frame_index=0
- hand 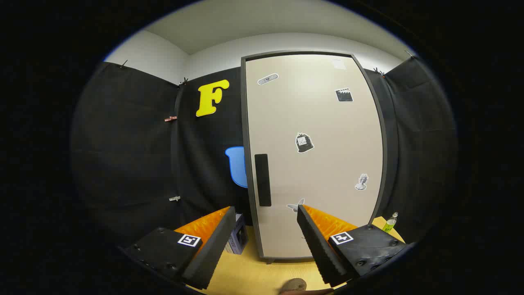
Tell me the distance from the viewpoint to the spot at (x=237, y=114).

Roughly 824 mm from the viewpoint.

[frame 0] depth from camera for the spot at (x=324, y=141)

Around 318 mm.

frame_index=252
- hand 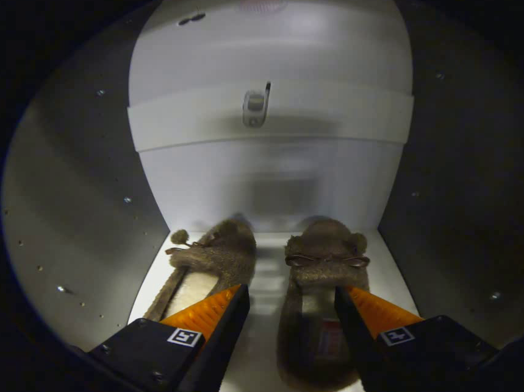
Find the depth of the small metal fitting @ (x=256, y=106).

196 mm.

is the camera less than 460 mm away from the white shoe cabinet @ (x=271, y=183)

Yes

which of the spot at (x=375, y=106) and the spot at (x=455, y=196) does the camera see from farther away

It's the spot at (x=375, y=106).

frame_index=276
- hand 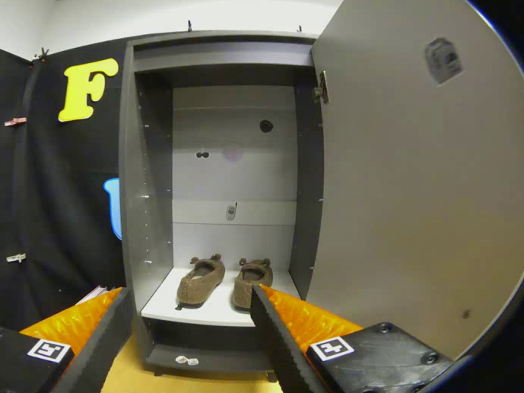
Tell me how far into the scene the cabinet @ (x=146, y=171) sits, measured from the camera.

Roughly 468 mm.

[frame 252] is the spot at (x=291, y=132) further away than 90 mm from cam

Yes

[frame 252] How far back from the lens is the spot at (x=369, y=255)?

It's roughly 236 mm from the lens.

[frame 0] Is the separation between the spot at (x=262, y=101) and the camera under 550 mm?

Yes

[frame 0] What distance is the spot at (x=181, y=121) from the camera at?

Looks like 857 mm.

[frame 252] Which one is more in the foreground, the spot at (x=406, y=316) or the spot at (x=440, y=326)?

the spot at (x=440, y=326)

